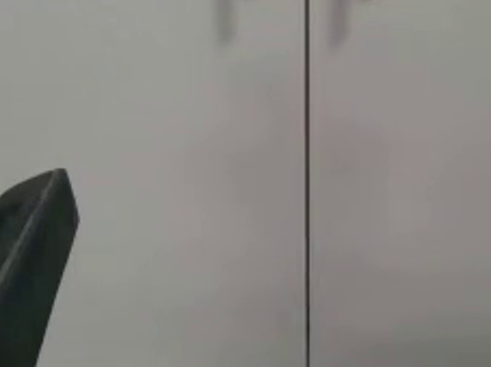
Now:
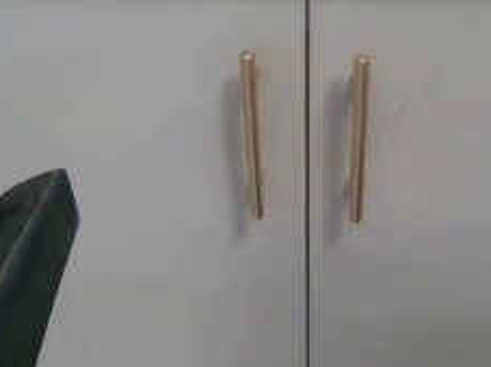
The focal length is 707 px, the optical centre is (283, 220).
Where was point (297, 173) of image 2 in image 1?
out of view
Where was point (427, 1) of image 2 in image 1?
out of view
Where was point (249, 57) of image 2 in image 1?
out of view
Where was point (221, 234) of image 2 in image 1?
[204, 36]
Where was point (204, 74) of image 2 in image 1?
out of view
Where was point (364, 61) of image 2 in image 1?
out of view
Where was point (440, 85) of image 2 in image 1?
out of view
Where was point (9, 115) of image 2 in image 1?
out of view
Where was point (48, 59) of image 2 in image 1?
out of view
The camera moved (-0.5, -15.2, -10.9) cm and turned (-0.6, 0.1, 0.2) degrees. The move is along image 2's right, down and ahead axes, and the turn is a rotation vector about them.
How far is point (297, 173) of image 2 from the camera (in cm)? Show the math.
Same point in image 1: out of view, so can't triangulate
Depth: about 57.5 cm
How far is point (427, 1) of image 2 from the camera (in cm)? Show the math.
Same point in image 1: out of view, so can't triangulate
Depth: about 47.5 cm
